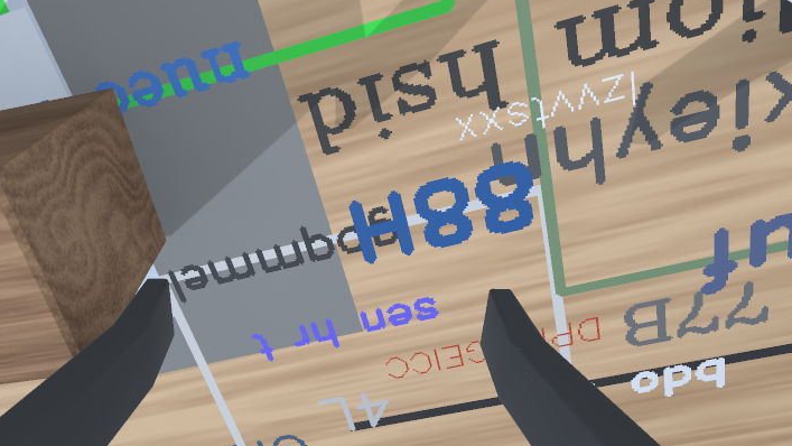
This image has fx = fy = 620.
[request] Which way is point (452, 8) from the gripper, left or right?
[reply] right
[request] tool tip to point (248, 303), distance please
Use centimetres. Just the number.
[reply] 5.6
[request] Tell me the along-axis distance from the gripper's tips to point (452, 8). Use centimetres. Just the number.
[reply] 4.0
